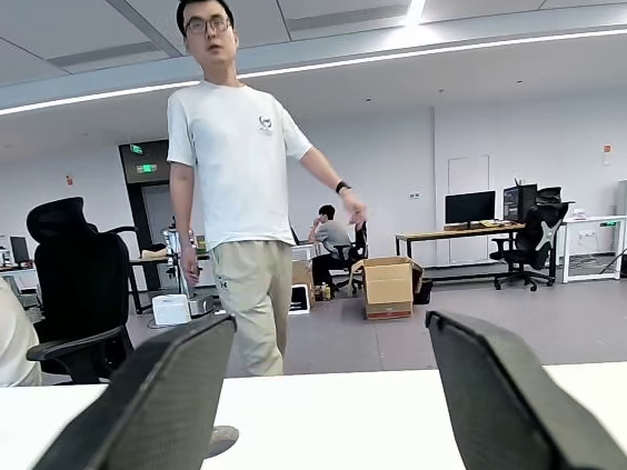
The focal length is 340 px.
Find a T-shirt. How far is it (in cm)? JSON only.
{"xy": [232, 133], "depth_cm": 107.0}
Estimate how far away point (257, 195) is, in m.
1.119
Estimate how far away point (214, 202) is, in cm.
110.5
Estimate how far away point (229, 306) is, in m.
1.160
